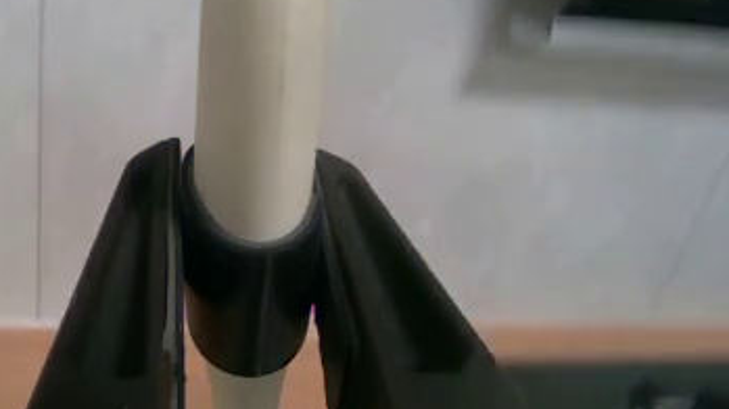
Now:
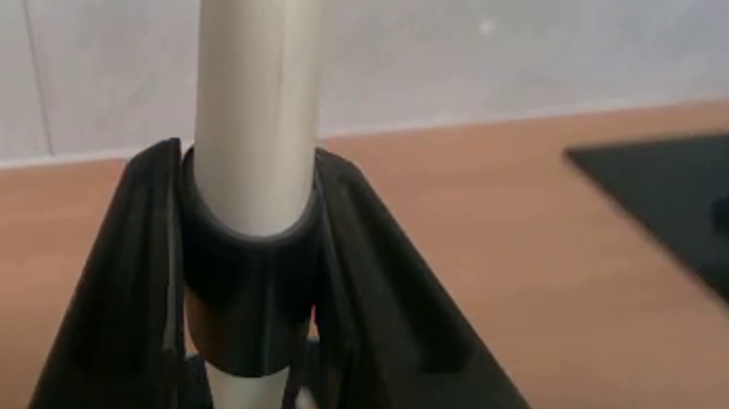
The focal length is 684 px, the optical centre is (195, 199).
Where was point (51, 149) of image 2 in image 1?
[37, 308]
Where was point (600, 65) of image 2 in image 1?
[523, 279]
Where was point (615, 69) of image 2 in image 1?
[535, 283]
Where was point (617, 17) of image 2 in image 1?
[537, 242]
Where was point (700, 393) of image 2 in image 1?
out of view
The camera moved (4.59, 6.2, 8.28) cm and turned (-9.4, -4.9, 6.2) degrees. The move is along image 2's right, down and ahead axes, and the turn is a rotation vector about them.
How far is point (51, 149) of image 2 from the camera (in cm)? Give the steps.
Match in image 1: (37, 308)
Lens distortion: small
Corrected for the turn = (37, 308) rotated by (9.4, 4.9, -6.2) degrees = (106, 207)
Parallax in y = 207 - 149 = 58 px
Pixels from centre = 207 - 199 = 8 px
Depth = (focal length · move down - pixels from centre · move ahead) / parallax = (684 · 6.2 - 8 · 8.28) / 58 = (4240.8 - 66.24) / 58 = 4174.56 / 58 = 72.0 cm
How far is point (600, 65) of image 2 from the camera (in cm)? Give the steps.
Match in image 1: (523, 279)
Lens distortion: small
Corrected for the turn = (523, 279) rotated by (9.4, 4.9, -6.2) degrees = (599, 127)
Parallax in y = 127 - 65 = 62 px
Pixels from centre = 127 - 199 = -72 px
Depth = (focal length · move down - pixels from centre · move ahead) / parallax = (684 · 6.2 - (-72) · 8.28) / 62 = (4240.8 - (-596.16)) / 62 = 4836.96 / 62 = 78.0 cm
